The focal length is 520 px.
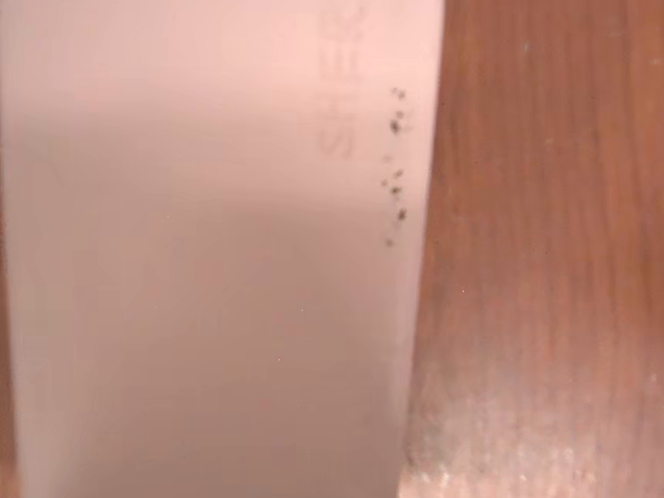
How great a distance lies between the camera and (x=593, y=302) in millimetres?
122

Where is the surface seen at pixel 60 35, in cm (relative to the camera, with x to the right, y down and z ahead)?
(-4.2, -3.1, 7.8)

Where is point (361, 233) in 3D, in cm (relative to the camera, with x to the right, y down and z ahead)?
(0.4, -0.2, 8.6)

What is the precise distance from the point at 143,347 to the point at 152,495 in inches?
0.98

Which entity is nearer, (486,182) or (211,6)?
(211,6)

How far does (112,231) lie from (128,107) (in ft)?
0.061

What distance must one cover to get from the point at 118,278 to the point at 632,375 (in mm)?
113

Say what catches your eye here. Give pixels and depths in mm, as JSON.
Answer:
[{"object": "case", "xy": [213, 216], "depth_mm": 83}]

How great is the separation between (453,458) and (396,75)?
0.083 meters

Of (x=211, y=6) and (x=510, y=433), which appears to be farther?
(x=510, y=433)

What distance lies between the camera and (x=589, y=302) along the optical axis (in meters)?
0.122

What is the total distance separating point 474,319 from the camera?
119 millimetres

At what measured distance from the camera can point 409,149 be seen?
85mm

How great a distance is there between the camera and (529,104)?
0.115m

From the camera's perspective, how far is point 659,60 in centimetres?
11.7

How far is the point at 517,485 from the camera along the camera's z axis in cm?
12.6

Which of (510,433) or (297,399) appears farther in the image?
(510,433)

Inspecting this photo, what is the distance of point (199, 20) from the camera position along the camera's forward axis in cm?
8.0
